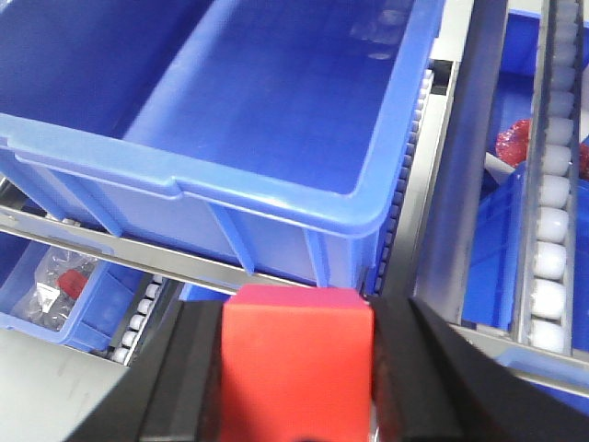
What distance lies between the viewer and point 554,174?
1.398 ft

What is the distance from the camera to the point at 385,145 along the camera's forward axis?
0.241m

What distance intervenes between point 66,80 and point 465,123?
0.389 m

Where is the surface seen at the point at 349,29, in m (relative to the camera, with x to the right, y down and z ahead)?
(0.069, -0.221, 0.570)

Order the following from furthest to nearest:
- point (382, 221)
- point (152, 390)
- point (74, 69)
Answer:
point (74, 69), point (382, 221), point (152, 390)

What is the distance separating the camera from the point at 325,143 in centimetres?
48.4

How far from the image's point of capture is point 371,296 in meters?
0.116

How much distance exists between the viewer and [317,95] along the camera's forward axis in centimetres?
52.2

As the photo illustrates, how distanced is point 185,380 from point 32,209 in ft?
1.500

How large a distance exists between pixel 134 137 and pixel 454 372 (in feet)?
1.628

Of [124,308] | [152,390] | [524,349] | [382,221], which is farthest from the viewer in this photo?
[124,308]

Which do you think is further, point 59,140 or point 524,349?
point 524,349

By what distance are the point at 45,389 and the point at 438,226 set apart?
3.274ft

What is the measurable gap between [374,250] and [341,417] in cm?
27.0

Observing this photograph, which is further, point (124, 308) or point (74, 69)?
point (124, 308)

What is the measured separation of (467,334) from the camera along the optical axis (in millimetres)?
354

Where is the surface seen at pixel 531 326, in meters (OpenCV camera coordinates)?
(0.183, 0.093, 0.355)

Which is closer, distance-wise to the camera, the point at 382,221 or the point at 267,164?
the point at 382,221

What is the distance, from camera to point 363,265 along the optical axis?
374 mm

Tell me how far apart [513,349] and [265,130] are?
0.315 metres

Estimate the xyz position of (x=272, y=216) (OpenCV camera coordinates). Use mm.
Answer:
(-11, 6, 247)

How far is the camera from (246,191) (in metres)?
0.243

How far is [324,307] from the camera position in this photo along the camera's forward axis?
100mm
